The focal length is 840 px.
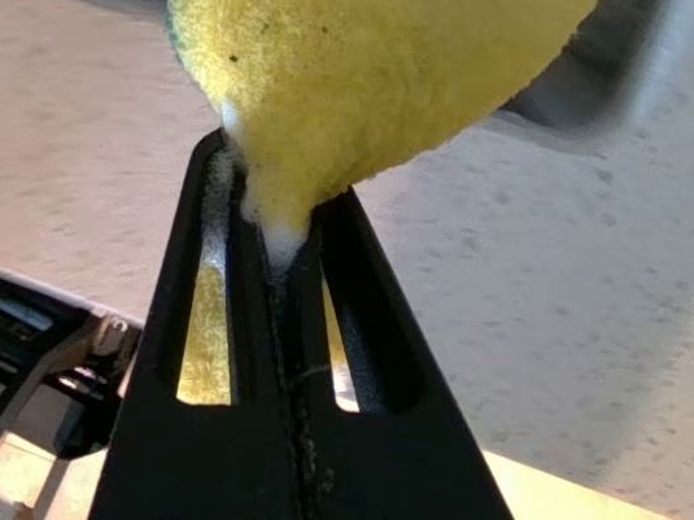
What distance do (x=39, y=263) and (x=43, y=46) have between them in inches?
2.89

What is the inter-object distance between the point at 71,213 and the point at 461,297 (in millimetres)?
126

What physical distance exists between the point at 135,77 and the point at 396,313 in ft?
0.57

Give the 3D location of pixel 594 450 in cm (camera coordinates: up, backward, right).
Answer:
(-5.8, -28.4, 7.4)

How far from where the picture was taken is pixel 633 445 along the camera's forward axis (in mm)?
283

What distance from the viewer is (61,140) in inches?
10.11

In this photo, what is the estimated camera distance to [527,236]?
10.29 inches

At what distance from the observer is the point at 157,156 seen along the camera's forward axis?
0.26 m

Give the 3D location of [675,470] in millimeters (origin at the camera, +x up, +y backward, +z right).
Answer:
(-63, -285, 97)

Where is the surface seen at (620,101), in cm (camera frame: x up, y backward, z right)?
(4.6, -25.4, 7.6)

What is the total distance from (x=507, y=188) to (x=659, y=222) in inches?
1.66

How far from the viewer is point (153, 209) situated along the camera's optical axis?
0.26 metres

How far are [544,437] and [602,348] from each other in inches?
1.36

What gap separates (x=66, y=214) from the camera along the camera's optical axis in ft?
0.87

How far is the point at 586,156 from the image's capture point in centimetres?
25.3

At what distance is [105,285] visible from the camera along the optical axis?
0.27 metres

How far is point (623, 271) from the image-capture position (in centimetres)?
26.3
